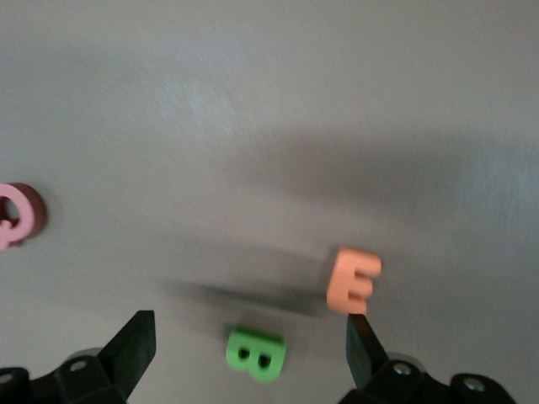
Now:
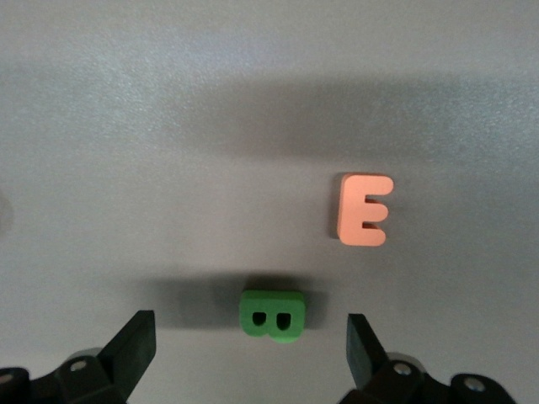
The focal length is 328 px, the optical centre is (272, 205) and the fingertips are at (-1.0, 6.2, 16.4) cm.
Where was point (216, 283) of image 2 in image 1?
[215, 311]
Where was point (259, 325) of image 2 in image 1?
[243, 360]
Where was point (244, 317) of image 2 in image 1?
[231, 350]
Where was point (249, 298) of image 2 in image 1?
[239, 333]
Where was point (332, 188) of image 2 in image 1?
[328, 255]
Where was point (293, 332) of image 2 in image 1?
[270, 374]
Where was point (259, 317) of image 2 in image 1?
[244, 352]
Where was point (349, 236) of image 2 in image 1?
[335, 300]
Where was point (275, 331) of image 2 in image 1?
[255, 369]
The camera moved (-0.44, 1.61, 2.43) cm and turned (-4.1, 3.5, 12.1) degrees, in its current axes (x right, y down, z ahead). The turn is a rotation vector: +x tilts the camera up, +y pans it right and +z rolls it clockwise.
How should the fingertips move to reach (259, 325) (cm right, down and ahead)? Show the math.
Match in image 1: (243, 360)
Lens distortion: small, but the shift is too small to rely on once the turn is undone
Depth by eye ≈ 15.9 cm
Right of the camera = (x − centre x) × depth ÷ focal length = (259 − 272) × 15.9 ÷ 328 = -0.6 cm
Down from the camera = (y − centre y) × depth ÷ focal length = (325 − 205) × 15.9 ÷ 328 = 5.8 cm
From the fingertips = (right, down, depth) − fingertips = (-0.6, 5.8, 15.9) − (-1.0, 6.2, 16.4) = (0.4, -0.4, -0.5) cm
If I closed now, would that point be between the fingertips? yes
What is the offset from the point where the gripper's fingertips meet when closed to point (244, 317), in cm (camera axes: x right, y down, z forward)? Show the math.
Match in image 1: (231, 350)
Lens distortion: small, but the shift is too small to rely on once the turn is undone
Depth by eye ≈ 15.7 cm
Right of the camera = (x − centre x) × depth ÷ focal length = (244 − 272) × 15.7 ÷ 328 = -1.3 cm
Down from the camera = (y − centre y) × depth ÷ focal length = (317 − 205) × 15.7 ÷ 328 = 5.4 cm
From the fingertips = (right, down, depth) − fingertips = (-1.3, 5.4, 15.7) − (-1.0, 6.2, 16.4) = (-0.3, -0.8, -0.7) cm
If I closed now, would that point be between the fingertips? yes
